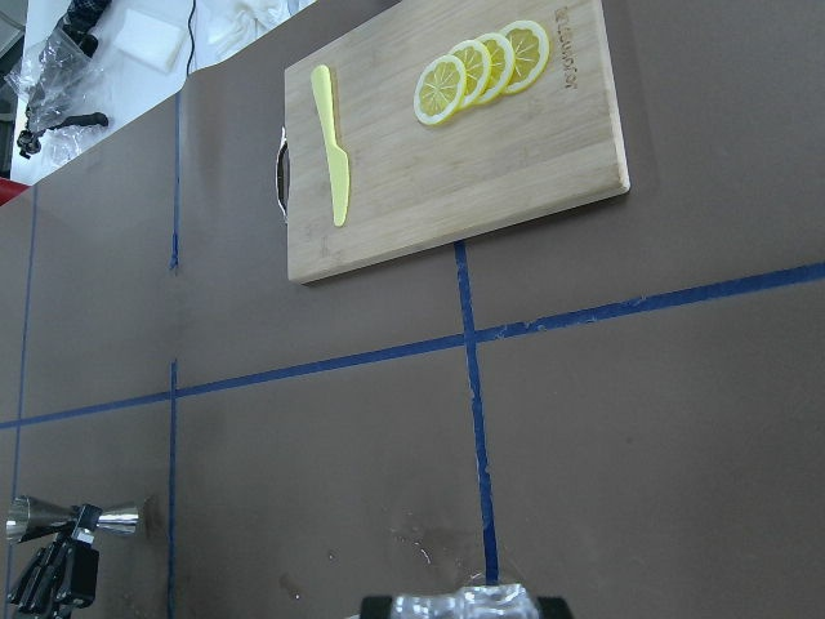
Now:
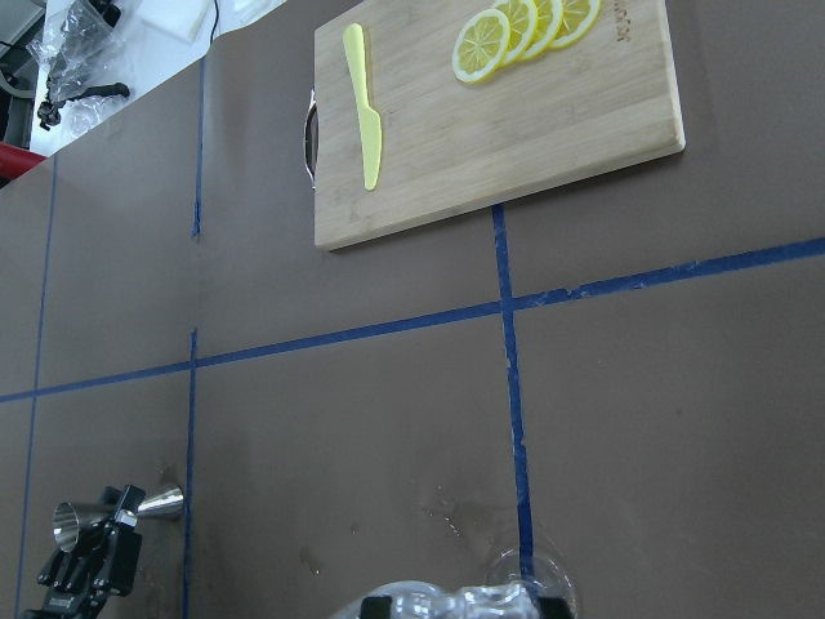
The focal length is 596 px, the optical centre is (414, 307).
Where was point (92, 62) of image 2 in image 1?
[70, 92]
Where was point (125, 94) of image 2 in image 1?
[104, 124]
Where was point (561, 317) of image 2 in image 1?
[520, 350]
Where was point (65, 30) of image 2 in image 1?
[43, 61]
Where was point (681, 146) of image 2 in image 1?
[625, 188]
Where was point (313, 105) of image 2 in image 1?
[284, 142]
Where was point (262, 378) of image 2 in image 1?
[240, 408]
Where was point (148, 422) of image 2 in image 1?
[131, 451]
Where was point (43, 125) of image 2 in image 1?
[23, 154]
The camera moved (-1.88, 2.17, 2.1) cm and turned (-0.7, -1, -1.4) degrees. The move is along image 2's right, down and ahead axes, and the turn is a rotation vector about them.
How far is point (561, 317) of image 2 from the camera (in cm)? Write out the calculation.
Match in image 1: (520, 350)
Lens distortion: small
Corrected for the turn = (520, 350) rotated by (0.7, 1, 1.4) degrees = (530, 346)
Parallax in x = 530 - 561 = -31 px
Pixels from centre = 530 - 414 = 116 px
Depth = (focal length * move right - pixels from centre * move ahead) / parallax = (596 * (-1.88) - 116 * 2.1) / (-31) = (-1120.48 - 243.6) / (-31) = -1364.08 / (-31) = 44.0 cm
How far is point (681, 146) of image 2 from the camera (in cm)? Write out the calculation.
Match in image 1: (625, 188)
Lens distortion: small
Corrected for the turn = (625, 188) rotated by (0.7, 1, 1.4) degrees = (640, 185)
Parallax in x = 640 - 681 = -41 px
Pixels from centre = 640 - 414 = 226 px
Depth = (focal length * move right - pixels from centre * move ahead) / parallax = (596 * (-1.88) - 226 * 2.1) / (-41) = (-1120.48 - 474.6) / (-41) = -1595.08 / (-41) = 38.9 cm
